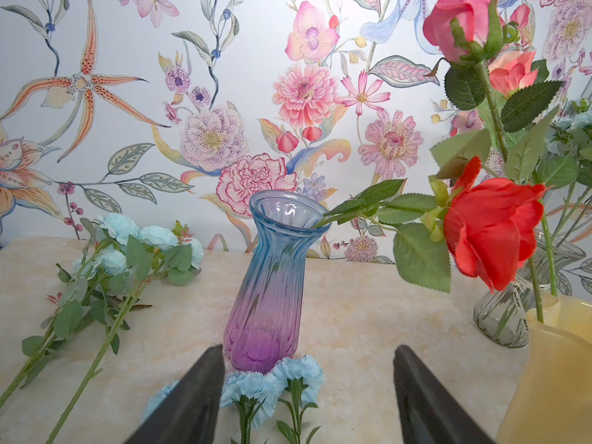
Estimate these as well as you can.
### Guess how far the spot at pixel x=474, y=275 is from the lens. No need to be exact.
Approx. 16 cm.

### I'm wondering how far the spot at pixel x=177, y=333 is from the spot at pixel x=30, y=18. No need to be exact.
Approx. 47 cm.

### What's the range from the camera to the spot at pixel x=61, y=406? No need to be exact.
Approx. 30 cm.

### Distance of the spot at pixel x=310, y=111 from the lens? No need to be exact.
Approx. 51 cm.

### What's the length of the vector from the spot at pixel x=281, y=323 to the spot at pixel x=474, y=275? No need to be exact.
Approx. 24 cm.

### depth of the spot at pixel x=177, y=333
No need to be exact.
Approx. 41 cm.

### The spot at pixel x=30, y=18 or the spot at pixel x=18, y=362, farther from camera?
The spot at pixel x=30, y=18.

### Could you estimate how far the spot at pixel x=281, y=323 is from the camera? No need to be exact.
Approx. 34 cm.

